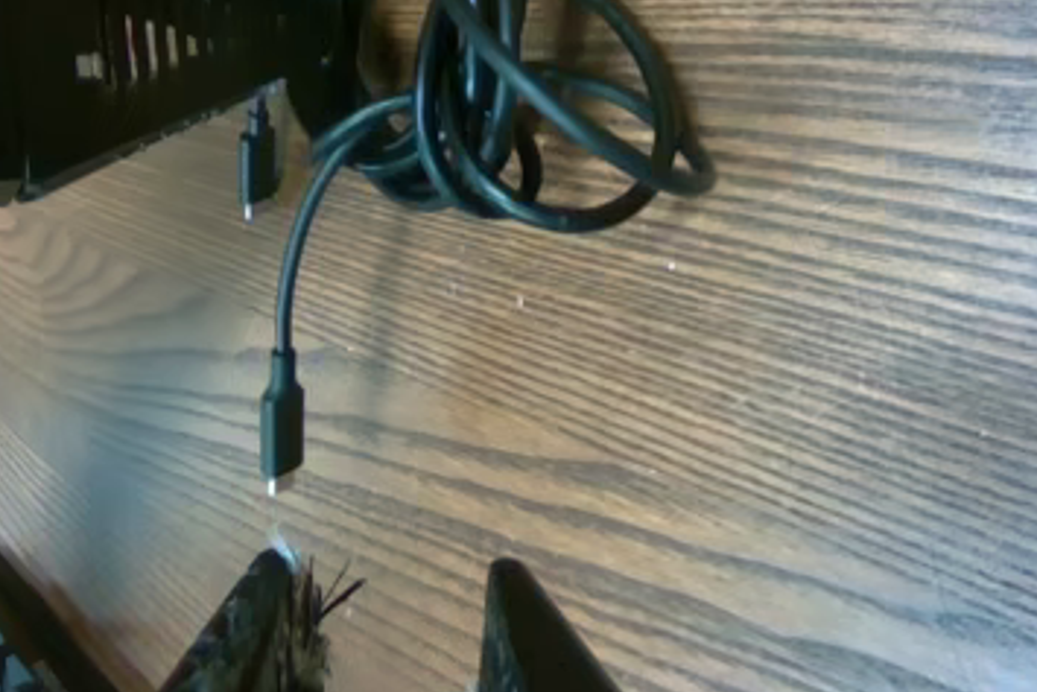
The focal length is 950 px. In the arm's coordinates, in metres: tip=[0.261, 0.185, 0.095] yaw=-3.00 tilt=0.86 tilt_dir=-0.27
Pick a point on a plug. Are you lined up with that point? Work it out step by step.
Plug: pixel (284, 401)
Spot straight below the gripper: (851, 402)
Gap right in the picture ≈ -0.139 m
Gap up in the picture ≈ -0.025 m
Picture right, in the arm's axes = (cos(yaw), sin(yaw)) = (cos(-3.00), sin(-3.00)) = (-0.990, -0.141)
Picture up, in the arm's axes = (-sin(yaw), cos(yaw)) = (0.141, -0.990)
Move = gap right × picture right + gap up × picture up = -0.139 × (-0.990, -0.141) + (-0.025) × (0.141, -0.990) = (0.134, 0.044) m
New position = tip + move = (0.261, 0.185) + (0.134, 0.044) = (0.395, 0.229) m
Distance to move = √(0.134² + 0.044²) = 0.141 m
Lined up (within 0.02 m)? 0.141 ≥ 0.02, so no
